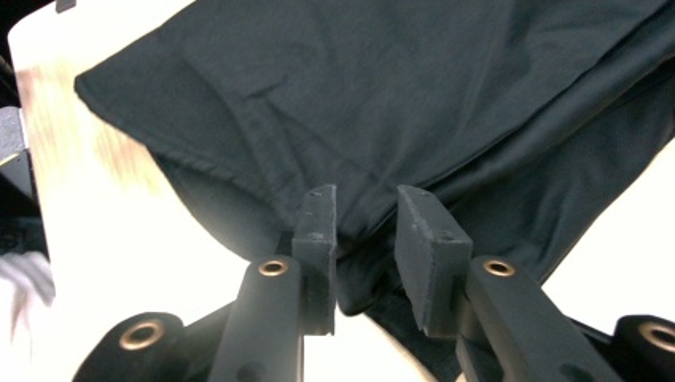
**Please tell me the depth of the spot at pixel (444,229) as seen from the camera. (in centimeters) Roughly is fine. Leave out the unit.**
8

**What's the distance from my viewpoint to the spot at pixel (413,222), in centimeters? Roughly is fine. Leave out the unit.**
9

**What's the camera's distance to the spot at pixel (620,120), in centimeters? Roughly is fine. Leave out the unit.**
16

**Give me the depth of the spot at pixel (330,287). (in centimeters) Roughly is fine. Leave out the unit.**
8

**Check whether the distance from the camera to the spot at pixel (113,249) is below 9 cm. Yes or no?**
no

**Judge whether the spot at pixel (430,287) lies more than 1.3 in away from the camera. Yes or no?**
yes

